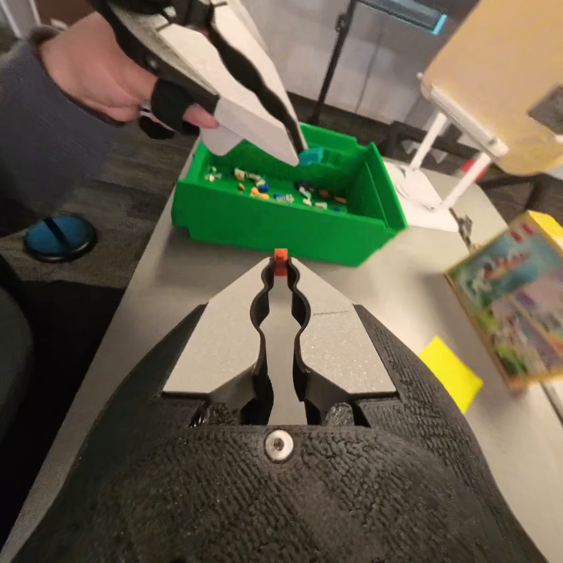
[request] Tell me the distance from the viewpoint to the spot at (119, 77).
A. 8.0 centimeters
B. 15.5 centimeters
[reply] B. 15.5 centimeters
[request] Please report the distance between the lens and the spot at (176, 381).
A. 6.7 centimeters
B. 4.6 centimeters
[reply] A. 6.7 centimeters
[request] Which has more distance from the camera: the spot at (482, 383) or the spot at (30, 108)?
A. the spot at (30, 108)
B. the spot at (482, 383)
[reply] B. the spot at (482, 383)
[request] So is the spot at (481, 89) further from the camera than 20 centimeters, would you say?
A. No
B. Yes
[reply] B. Yes
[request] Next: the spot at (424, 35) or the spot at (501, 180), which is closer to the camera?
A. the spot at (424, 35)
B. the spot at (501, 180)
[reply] B. the spot at (501, 180)
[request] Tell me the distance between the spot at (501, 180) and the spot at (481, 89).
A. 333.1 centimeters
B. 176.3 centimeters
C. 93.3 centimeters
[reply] B. 176.3 centimeters
